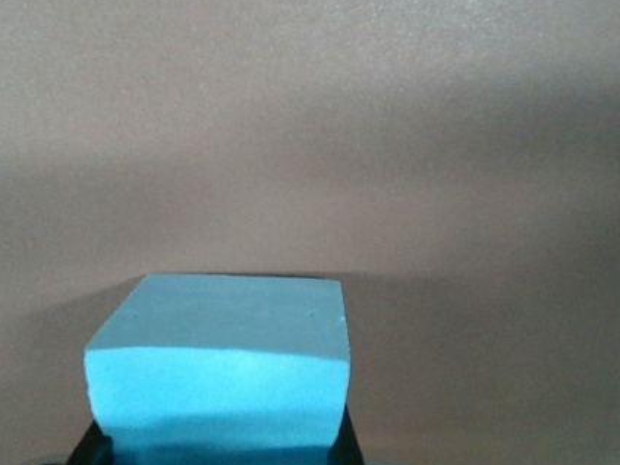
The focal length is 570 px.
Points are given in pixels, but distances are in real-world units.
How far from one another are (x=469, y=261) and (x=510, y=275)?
16 mm

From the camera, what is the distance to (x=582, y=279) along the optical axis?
7.99 inches

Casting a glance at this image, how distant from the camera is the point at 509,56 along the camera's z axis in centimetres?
18.0

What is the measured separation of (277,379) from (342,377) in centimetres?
1.4

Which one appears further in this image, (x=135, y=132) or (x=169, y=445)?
(x=135, y=132)

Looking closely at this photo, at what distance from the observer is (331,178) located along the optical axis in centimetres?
17.9

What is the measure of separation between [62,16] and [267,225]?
85 mm

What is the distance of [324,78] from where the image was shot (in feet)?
0.563

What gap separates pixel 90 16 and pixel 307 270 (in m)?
0.100

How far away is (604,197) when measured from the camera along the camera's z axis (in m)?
0.197

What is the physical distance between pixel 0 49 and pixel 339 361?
0.416 ft

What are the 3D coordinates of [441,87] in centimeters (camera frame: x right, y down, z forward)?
(4.0, -4.5, 17.8)

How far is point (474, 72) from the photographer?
0.179 m

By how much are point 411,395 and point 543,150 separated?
9.3 cm

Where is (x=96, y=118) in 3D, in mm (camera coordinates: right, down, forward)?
(-63, -34, 163)

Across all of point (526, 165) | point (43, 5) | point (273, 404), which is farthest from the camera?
point (526, 165)

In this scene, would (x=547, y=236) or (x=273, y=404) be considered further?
(x=547, y=236)

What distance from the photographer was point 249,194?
0.176m

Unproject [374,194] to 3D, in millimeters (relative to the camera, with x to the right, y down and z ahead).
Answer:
(20, -12, 183)

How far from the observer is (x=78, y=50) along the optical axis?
0.517 ft

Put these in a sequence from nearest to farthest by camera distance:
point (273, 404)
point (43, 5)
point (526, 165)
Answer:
point (273, 404)
point (43, 5)
point (526, 165)

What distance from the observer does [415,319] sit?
0.196 metres

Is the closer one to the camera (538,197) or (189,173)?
(189,173)
